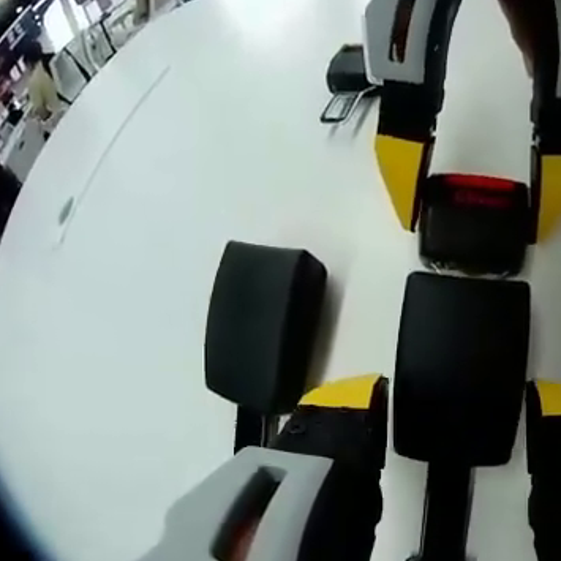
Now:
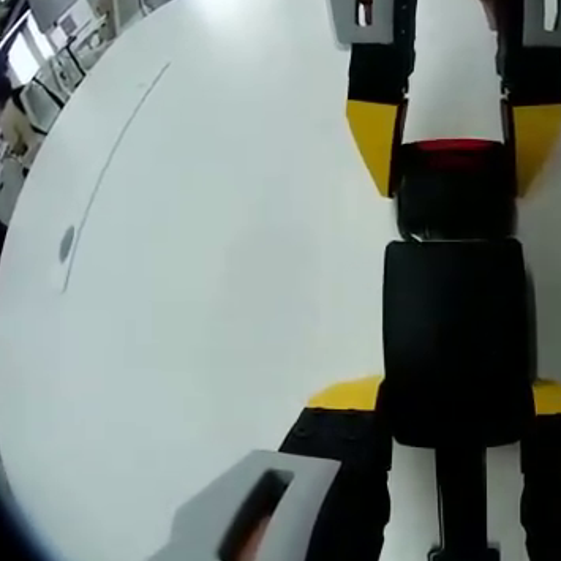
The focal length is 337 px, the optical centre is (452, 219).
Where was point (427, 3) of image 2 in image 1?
hidden
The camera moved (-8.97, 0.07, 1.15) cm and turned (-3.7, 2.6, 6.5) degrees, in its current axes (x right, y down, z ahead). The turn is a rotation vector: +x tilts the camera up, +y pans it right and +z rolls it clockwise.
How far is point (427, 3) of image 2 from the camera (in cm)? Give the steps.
In image 1: hidden, so can't triangulate
Depth by eye ~ 26.4 cm
